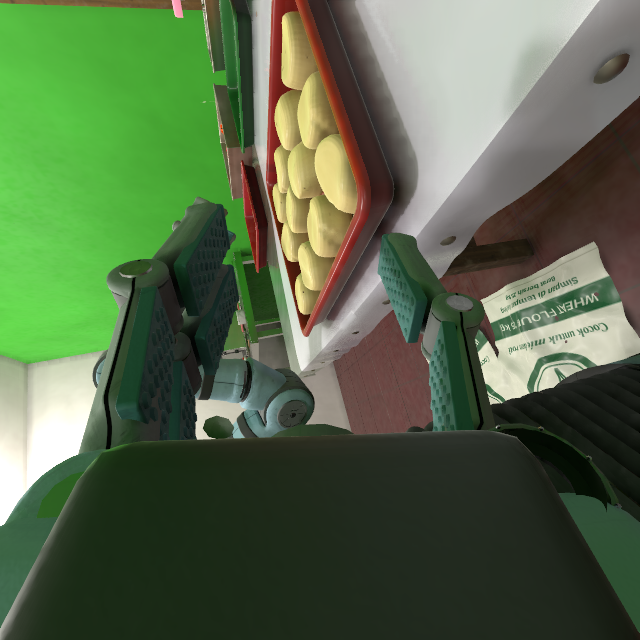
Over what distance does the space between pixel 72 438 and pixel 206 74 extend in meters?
2.996

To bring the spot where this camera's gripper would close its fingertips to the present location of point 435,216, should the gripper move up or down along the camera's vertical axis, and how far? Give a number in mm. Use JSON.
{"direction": "up", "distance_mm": 37}

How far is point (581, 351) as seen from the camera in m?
0.898

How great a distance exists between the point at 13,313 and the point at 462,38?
9.248ft

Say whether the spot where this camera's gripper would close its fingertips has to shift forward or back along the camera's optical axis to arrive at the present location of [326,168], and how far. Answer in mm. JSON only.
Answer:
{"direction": "forward", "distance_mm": 102}

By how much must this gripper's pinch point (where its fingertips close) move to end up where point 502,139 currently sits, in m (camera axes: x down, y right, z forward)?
(-0.054, 0.077, 0.003)

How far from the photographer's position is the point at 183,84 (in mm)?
1106

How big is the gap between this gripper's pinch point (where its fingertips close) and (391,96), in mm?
136

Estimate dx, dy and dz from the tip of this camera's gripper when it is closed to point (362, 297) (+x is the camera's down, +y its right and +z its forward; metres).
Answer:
(-0.002, 0.042, 0.166)

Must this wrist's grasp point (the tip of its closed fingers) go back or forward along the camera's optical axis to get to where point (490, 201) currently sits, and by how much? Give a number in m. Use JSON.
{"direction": "forward", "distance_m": 0.045}

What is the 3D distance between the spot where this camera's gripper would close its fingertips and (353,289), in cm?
18.6

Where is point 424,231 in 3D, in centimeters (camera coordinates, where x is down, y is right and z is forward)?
(-5.0, 6.0, 19.5)

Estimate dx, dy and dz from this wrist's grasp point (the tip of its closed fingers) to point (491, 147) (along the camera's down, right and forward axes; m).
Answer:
(-0.052, 0.075, 0.007)

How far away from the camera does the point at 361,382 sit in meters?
2.683

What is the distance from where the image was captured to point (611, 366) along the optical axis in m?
0.603

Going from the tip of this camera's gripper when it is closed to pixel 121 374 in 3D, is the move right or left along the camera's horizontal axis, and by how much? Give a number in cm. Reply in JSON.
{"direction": "left", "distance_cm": 3.0}

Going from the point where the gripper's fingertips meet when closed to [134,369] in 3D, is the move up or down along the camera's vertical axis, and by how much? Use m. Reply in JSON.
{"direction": "down", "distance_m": 0.027}

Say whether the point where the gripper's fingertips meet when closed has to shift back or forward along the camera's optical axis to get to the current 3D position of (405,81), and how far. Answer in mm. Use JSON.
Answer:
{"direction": "forward", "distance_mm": 49}

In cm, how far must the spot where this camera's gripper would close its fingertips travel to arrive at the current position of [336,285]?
18.6

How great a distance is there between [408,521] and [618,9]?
146 millimetres
